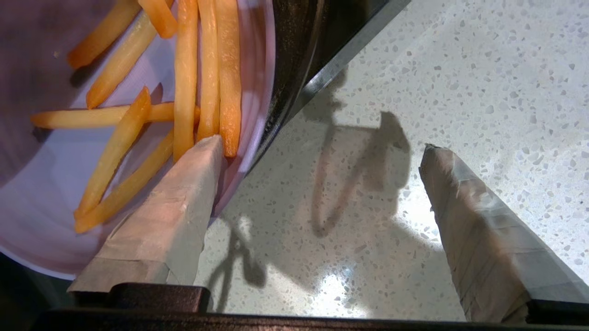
The camera sees the spot at pixel (x=268, y=256) at a depth of 21 centimeters.
A straight line from the spot at pixel (x=313, y=228) to the spot at pixel (x=268, y=256) would be 4 centimeters long.
From the viewpoint of this photo, the spot at pixel (x=59, y=94) is 17 centimeters away.
The picture puts the spot at pixel (x=23, y=61) at a depth of 16 centimeters.
The camera sees the spot at pixel (x=416, y=246) at a depth of 18 centimeters.
In camera coordinates, the spot at pixel (x=254, y=198) has a depth of 21 centimeters.
Along the camera's viewing axis, the spot at pixel (x=64, y=99) is 17 centimeters out.
